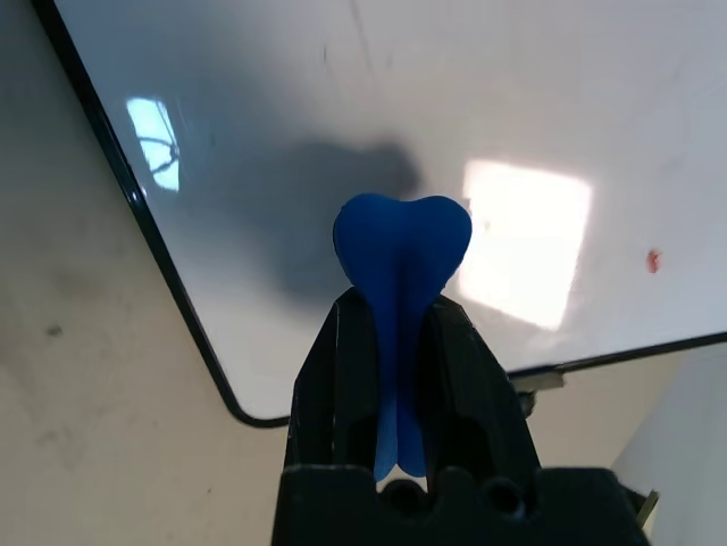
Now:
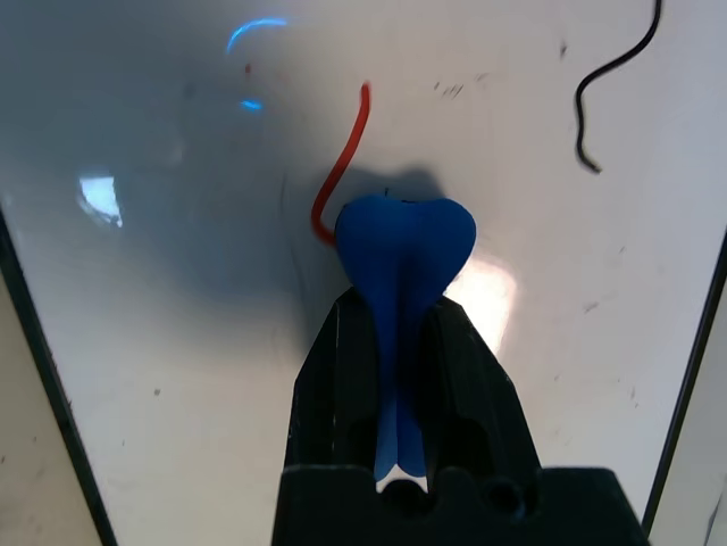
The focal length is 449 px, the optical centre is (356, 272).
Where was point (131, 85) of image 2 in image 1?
out of view
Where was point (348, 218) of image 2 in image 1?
on the gripper
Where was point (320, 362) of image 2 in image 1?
on the gripper
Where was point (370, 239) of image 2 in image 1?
moved
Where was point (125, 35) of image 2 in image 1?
out of view
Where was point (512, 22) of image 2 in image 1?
out of view
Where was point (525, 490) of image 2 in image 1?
on the gripper
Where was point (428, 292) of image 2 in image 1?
on the gripper
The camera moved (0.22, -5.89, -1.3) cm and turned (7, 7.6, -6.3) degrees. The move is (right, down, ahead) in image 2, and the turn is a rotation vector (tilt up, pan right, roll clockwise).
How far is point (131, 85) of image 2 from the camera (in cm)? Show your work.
In image 1: out of view, so can't triangulate
Depth ≈ 9.8 cm
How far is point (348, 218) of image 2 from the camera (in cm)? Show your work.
In image 1: it moves with the camera, so can't triangulate
Depth ≈ 10.7 cm
